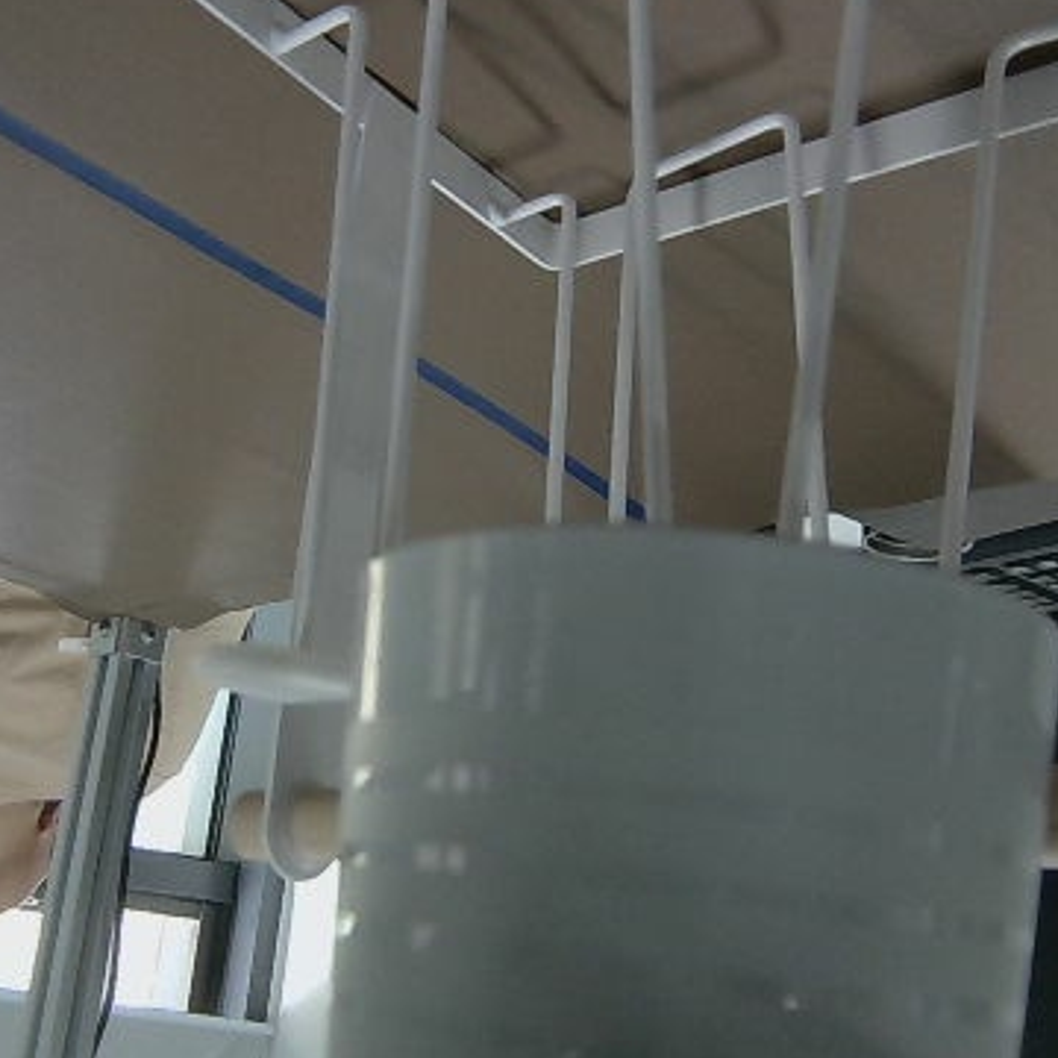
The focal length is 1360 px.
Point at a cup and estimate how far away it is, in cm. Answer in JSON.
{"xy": [697, 800], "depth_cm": 10.6}
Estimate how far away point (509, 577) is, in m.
0.12
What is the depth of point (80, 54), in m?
0.32
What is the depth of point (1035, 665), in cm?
12.1
